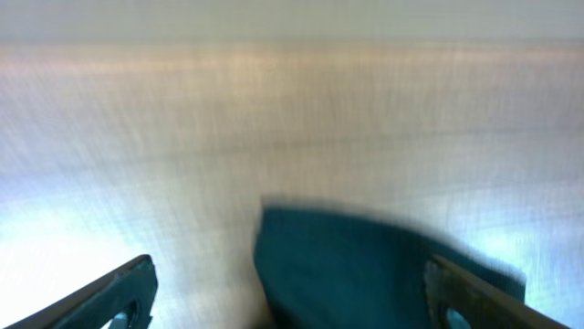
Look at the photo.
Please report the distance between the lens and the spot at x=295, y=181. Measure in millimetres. 191 millimetres.
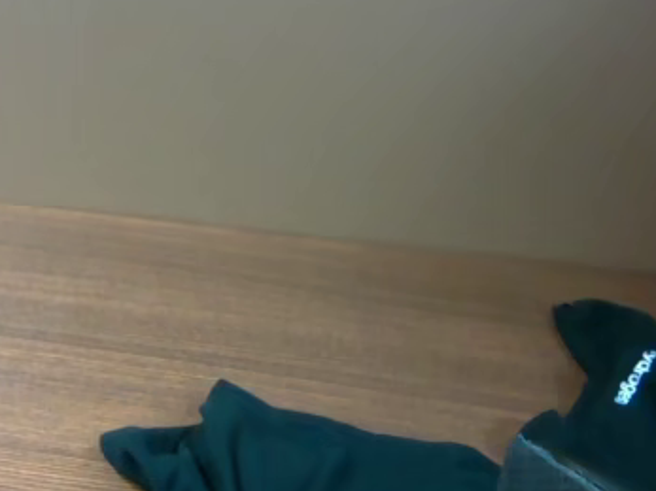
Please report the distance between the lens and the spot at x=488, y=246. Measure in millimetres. 672 millimetres.
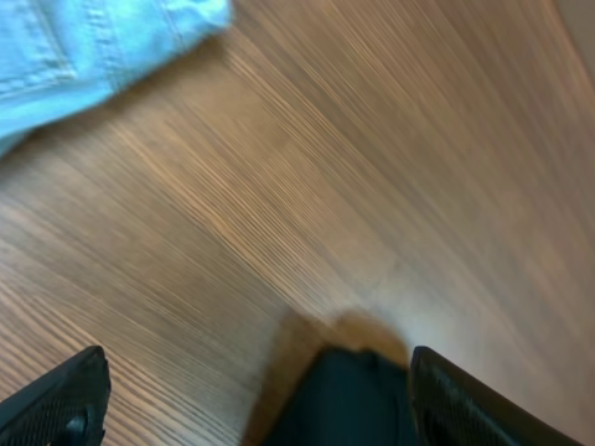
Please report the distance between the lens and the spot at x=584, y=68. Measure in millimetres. 434 millimetres.
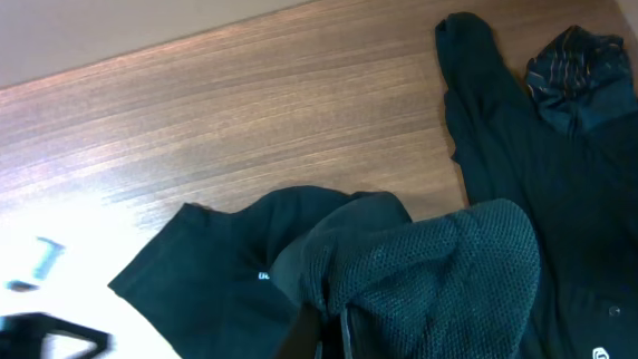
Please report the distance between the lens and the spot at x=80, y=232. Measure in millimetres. 502 millimetres.
